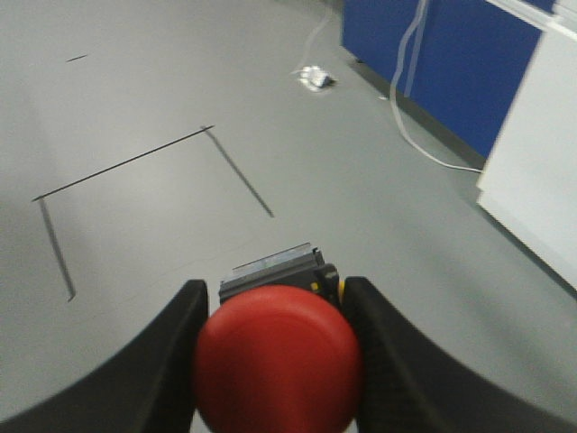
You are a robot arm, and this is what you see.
(1) In this picture, how far from the camera is the red mushroom-cap switch at pixel (278, 362)?
Solution: About 0.10 m
(2) In this picture, how far from the camera is the point at (268, 244)?
Solution: About 1.34 m
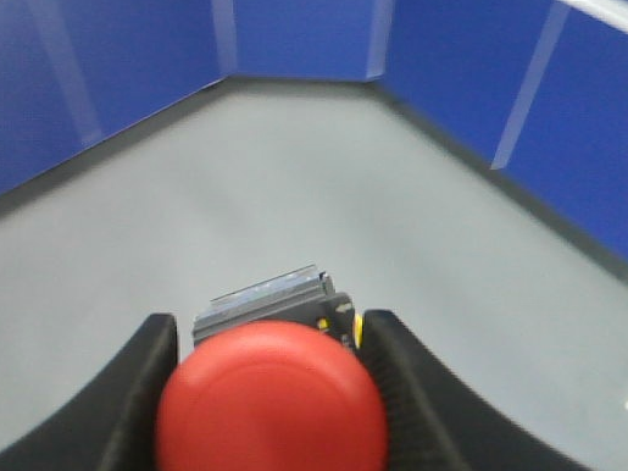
(3) In this picture, how far from the camera is the point at (390, 76)?
Solution: About 1.69 m
(4) In this picture, how far from the camera is the red switch at pixel (272, 417)?
Solution: About 0.09 m
